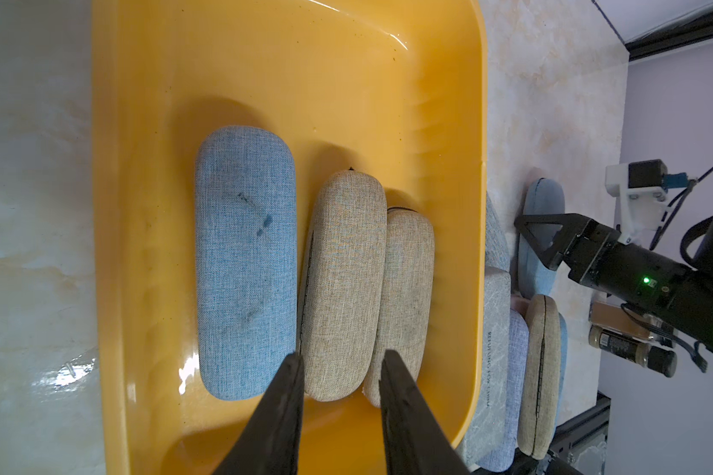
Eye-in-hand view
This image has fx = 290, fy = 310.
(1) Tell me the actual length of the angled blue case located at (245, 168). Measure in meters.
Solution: It's about 0.152 m long.
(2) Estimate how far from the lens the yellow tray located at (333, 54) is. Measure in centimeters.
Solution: The camera is 23.1 cm from the yellow tray located at (333, 54).
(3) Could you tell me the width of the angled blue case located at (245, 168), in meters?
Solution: The angled blue case located at (245, 168): about 0.056 m.
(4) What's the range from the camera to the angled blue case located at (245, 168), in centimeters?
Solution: Depth: 16.4 cm.
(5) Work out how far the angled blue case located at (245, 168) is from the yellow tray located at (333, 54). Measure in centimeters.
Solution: I'd say 12.6 cm.
